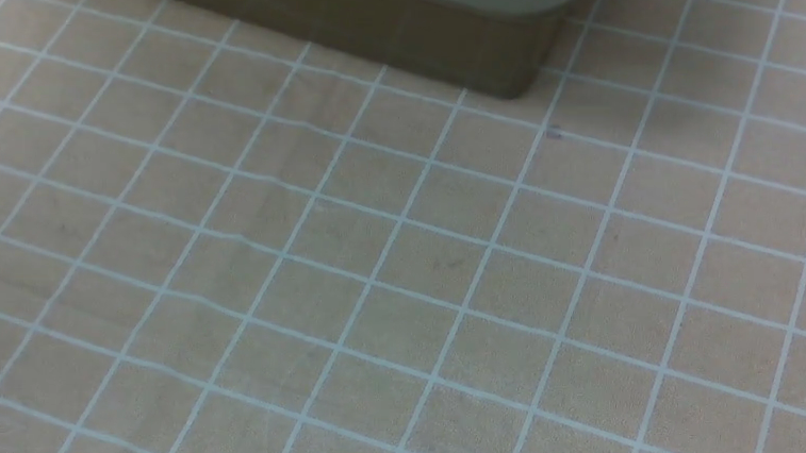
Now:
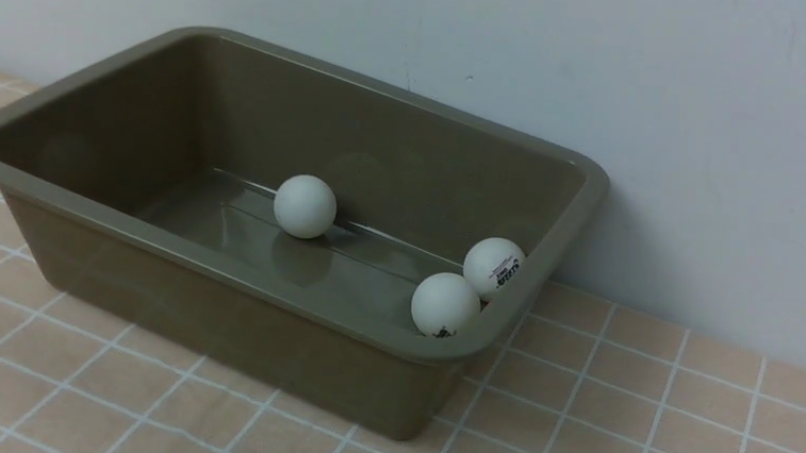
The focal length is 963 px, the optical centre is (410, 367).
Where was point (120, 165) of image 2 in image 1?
out of view
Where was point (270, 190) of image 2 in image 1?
out of view
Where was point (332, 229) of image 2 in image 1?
out of view
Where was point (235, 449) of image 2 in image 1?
[356, 133]
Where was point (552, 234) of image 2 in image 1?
out of view
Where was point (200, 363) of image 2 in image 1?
[307, 50]
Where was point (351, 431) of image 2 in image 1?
[461, 97]
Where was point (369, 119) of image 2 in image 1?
out of view
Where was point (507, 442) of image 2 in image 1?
[616, 82]
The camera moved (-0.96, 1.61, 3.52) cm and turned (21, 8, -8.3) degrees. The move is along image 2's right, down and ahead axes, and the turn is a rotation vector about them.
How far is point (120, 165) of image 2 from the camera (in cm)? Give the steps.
Match in image 1: out of view, so can't triangulate
Depth ≈ 60.9 cm
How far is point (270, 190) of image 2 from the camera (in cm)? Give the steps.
Match in image 1: out of view, so can't triangulate
Depth ≈ 67.3 cm
